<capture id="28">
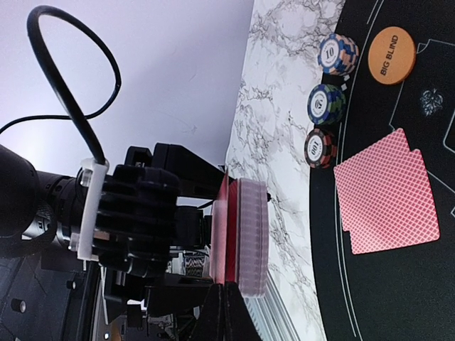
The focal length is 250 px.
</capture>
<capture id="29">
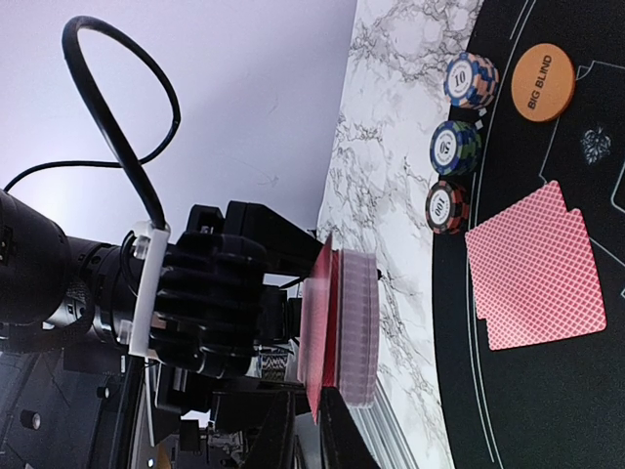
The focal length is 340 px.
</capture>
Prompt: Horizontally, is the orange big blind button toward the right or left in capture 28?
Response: right

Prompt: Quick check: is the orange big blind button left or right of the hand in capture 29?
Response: right

